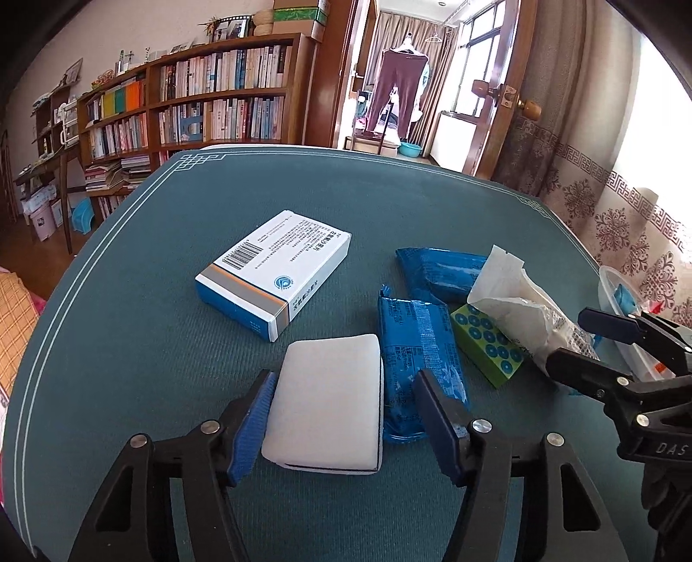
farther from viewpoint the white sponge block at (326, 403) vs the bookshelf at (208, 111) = bookshelf
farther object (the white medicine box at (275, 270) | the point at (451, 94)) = point at (451, 94)
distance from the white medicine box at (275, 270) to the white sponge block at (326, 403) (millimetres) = 94
